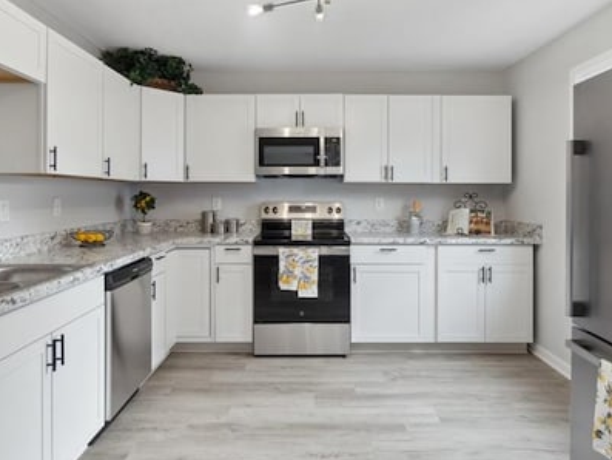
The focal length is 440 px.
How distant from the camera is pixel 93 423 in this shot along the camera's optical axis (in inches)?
88.1

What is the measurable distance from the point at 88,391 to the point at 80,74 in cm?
176

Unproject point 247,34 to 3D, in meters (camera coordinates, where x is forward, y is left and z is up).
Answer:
(3.10, 0.42, 1.41)

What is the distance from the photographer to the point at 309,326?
3544mm

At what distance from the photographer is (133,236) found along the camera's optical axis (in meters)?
3.78

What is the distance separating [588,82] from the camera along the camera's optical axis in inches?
66.4

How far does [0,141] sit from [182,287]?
170 cm

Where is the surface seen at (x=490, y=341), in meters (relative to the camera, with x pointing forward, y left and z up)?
(3.60, -1.50, -0.89)

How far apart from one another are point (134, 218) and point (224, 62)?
1.68m

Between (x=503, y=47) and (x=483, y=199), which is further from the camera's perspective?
(x=483, y=199)

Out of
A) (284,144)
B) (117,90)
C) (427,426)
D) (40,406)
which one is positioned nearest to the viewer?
(40,406)

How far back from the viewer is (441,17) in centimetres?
277

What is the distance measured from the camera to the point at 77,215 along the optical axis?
3226mm

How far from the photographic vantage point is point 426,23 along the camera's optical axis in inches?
113

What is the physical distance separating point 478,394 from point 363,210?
1895 millimetres

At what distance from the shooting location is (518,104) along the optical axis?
376cm

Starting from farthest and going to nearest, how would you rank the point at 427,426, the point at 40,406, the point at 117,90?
the point at 117,90, the point at 427,426, the point at 40,406

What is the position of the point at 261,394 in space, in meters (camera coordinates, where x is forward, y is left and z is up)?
(2.91, 0.28, -1.04)

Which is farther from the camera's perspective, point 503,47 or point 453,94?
point 453,94

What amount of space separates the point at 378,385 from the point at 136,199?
2.58 meters

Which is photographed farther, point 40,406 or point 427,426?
point 427,426

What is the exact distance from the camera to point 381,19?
2.81 m

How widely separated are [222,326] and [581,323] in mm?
2586
